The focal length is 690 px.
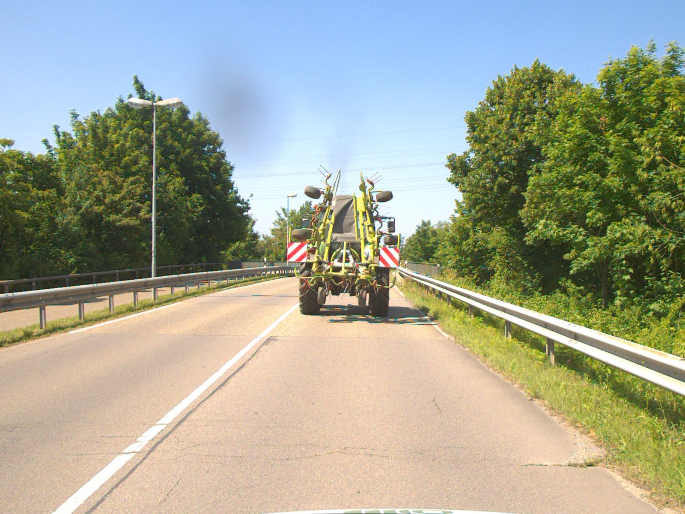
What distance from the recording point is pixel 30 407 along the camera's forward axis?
7028 millimetres

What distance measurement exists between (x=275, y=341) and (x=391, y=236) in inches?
182

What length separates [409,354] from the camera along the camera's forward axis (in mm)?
10851

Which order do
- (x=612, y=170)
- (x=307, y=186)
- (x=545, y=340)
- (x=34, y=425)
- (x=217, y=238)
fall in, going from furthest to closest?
1. (x=217, y=238)
2. (x=612, y=170)
3. (x=307, y=186)
4. (x=545, y=340)
5. (x=34, y=425)

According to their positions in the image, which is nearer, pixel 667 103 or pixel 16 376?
pixel 16 376

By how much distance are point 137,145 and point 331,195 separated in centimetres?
3112

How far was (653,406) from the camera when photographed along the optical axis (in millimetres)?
6948

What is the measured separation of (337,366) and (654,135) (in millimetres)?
11127

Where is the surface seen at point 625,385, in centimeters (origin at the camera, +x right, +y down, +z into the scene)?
(324, 140, 783)

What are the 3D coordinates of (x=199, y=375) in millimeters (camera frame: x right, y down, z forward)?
(-1810, 1433, 8834)

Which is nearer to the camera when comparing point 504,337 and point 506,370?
point 506,370

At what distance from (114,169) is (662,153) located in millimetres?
28403

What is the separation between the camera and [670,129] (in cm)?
1641

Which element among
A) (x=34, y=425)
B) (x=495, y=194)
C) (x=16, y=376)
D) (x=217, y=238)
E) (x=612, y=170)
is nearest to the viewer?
(x=34, y=425)

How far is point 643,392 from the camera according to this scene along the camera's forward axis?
7.27 m

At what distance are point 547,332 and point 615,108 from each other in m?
10.5

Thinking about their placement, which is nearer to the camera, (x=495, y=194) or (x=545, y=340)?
(x=545, y=340)

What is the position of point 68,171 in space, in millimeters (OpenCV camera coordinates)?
(-13919, -4105, 35474)

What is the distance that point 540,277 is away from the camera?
2640cm

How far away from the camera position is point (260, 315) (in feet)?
57.0

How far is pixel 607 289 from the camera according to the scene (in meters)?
22.1

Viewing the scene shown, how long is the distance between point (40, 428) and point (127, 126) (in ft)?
134

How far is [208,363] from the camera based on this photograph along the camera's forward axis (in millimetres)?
9716
